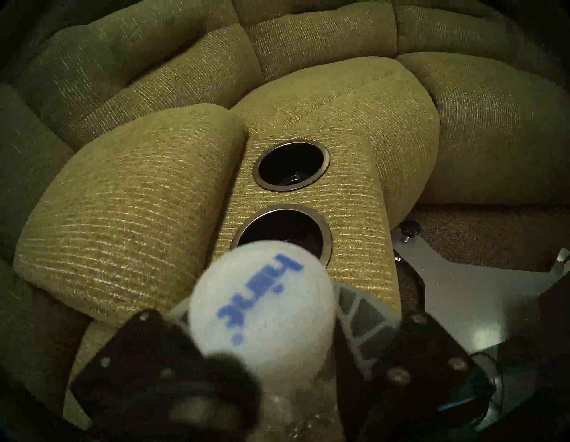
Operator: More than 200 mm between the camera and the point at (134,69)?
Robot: yes
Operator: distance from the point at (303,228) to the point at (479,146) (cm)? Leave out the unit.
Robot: 61.8
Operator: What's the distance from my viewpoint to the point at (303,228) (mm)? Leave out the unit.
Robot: 246
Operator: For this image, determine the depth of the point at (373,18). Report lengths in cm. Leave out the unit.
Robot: 67.4
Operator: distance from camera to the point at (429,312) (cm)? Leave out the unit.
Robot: 53.1
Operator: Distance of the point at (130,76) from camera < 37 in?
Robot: yes
